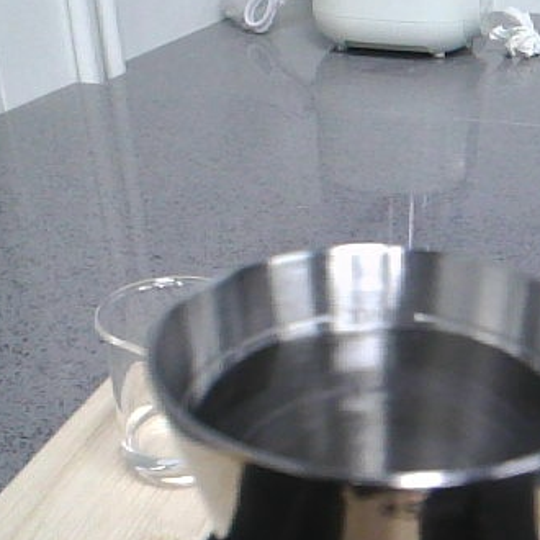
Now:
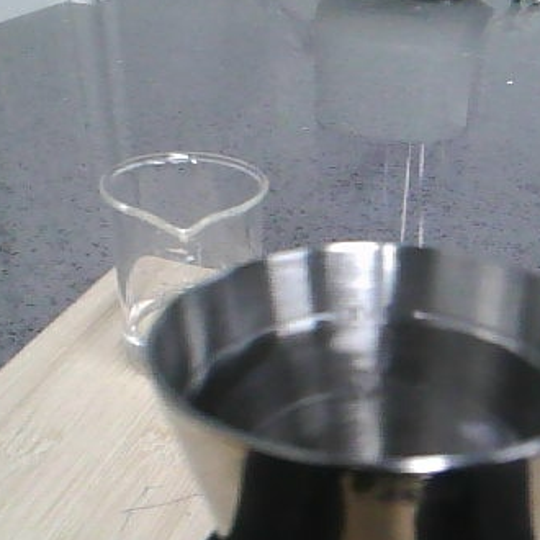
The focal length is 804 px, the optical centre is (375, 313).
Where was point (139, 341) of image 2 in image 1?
[136, 449]
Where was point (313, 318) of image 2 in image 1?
moved
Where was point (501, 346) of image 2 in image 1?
moved
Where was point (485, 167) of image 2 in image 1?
[469, 240]
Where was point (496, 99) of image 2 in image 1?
[483, 165]
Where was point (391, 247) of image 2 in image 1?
moved
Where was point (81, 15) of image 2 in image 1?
[90, 96]
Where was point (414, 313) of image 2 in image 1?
moved
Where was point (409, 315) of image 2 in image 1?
moved
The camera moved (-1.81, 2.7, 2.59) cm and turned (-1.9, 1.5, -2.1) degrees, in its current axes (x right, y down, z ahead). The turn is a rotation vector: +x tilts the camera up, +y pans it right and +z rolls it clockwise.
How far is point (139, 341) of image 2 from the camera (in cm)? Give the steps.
Same point in image 1: (136, 449)
Lens distortion: small
Corrected for the turn = (136, 449) rotated by (1.9, -1.5, 2.1) degrees = (110, 413)
Parallax in y = 413 - 341 = 72 px
Pixels from centre = 413 - 313 = 100 px
Depth = (focal length * move down - pixels from centre * move ahead) / parallax = (804 * 2.7 - 100 * 2.59) / 72 = (2170.8 - 259) / 72 = 1911.8 / 72 = 26.6 cm
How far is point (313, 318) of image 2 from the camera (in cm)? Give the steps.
Same point in image 1: it moved, so can't triangulate
Depth by eye: about 10.0 cm
